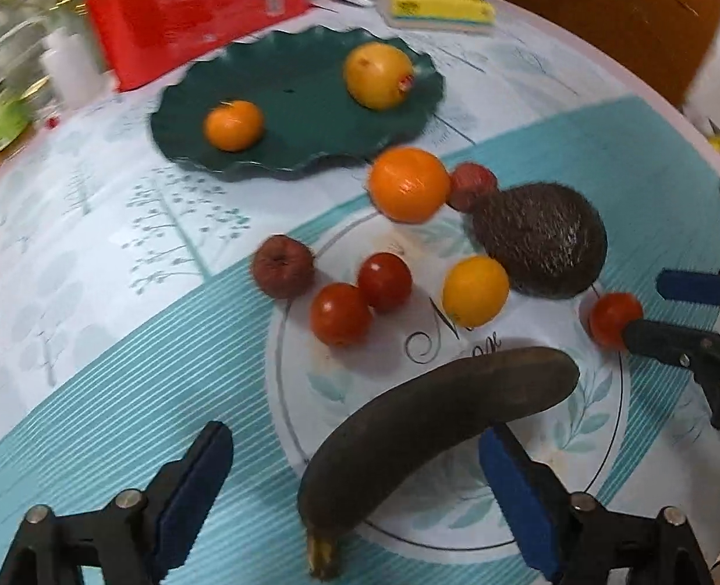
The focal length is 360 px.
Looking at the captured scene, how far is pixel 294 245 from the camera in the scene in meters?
0.167

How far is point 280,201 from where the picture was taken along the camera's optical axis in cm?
21.4

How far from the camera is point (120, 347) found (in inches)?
6.62

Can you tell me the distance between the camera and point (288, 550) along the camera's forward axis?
124 millimetres

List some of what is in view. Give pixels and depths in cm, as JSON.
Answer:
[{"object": "blackened banana", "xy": [429, 426], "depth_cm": 12.5}]

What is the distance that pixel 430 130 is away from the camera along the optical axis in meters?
0.249

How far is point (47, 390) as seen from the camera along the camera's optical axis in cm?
15.4

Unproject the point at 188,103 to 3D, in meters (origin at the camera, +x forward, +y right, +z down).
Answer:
(0.257, -0.147, -0.171)

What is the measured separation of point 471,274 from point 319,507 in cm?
11.8

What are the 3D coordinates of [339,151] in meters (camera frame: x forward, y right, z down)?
(0.213, -0.012, -0.089)

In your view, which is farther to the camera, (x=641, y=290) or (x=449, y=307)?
(x=641, y=290)

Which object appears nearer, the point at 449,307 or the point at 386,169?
the point at 449,307

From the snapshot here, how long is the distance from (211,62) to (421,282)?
11.84 inches

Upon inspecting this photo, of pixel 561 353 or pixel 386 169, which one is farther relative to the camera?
pixel 386 169

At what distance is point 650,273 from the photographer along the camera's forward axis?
0.195 metres

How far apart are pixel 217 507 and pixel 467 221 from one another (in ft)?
0.672

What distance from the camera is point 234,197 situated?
0.217 meters

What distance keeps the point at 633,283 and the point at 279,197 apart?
24.1cm
